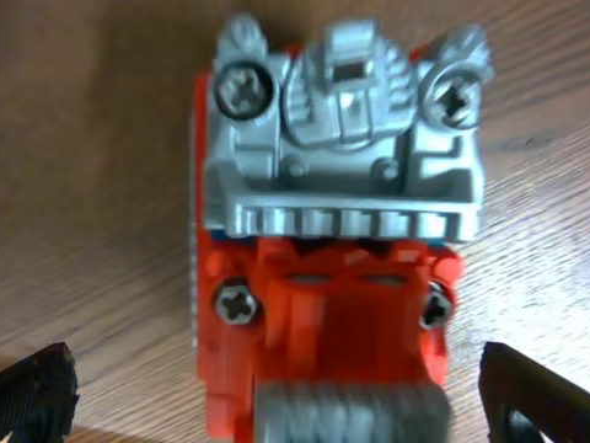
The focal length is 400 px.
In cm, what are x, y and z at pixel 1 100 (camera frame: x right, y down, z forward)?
(-9.7, -4.0, 12.4)

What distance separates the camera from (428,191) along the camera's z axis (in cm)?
8.0

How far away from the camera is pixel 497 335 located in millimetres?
154

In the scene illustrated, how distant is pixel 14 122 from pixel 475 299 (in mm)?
172

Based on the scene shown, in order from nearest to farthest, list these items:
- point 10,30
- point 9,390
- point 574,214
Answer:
point 9,390
point 10,30
point 574,214

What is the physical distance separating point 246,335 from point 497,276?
105 mm

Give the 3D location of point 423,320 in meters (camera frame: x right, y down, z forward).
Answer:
(0.028, 0.021, 0.088)

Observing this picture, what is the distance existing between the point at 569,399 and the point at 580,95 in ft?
0.358

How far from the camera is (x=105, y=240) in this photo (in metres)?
0.136

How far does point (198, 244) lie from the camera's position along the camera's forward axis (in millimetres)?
89

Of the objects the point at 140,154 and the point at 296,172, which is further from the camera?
the point at 140,154

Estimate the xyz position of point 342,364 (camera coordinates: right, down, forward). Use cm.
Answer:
(0.8, 2.5, 7.2)

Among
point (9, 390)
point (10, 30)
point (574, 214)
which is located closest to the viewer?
point (9, 390)

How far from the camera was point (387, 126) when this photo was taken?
3.01 inches

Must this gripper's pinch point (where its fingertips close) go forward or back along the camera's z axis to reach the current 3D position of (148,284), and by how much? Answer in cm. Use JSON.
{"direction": "forward", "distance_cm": 4.6}

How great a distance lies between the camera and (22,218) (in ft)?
0.433

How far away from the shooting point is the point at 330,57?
2.78 inches

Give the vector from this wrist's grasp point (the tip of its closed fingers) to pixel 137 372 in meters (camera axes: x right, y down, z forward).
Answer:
(-0.053, 0.023, 0.052)

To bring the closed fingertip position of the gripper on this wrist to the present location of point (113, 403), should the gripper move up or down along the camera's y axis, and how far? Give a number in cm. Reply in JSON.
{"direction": "down", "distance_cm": 3.5}

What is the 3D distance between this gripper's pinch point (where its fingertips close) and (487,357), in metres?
0.051

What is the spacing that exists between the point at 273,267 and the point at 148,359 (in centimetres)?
9.6

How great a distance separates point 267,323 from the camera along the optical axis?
75mm

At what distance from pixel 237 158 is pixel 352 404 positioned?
0.155 ft

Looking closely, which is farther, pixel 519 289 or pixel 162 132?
pixel 519 289

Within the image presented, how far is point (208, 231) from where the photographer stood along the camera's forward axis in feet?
0.283

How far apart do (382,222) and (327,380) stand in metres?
0.030

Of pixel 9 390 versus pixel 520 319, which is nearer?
pixel 9 390
